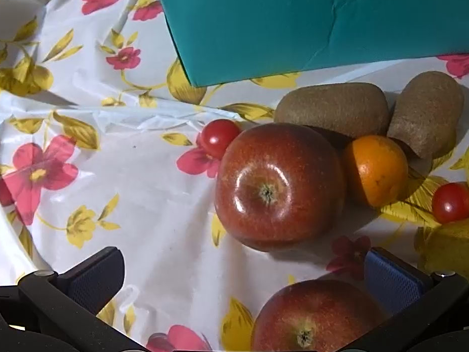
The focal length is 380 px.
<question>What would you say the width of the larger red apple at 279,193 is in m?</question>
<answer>0.065 metres</answer>
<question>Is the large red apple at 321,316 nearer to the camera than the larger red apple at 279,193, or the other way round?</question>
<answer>the large red apple</answer>
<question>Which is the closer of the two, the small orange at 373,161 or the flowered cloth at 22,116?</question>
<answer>the small orange</answer>
